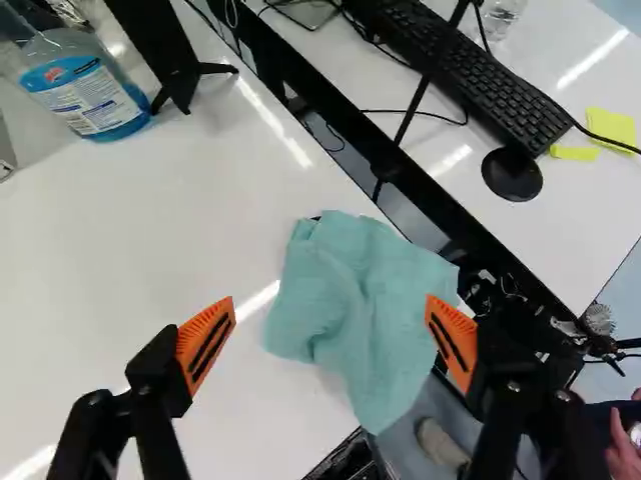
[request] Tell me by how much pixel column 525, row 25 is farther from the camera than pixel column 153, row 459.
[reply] 354mm
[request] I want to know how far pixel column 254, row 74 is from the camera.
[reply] 398mm
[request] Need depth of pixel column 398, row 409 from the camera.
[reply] 229mm
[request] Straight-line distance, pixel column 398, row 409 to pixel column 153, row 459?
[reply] 212mm
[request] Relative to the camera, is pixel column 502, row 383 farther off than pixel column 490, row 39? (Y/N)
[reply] N
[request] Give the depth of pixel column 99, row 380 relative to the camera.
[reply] 268mm
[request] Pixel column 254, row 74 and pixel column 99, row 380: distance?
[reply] 483mm
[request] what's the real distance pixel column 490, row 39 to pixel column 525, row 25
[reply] 104mm
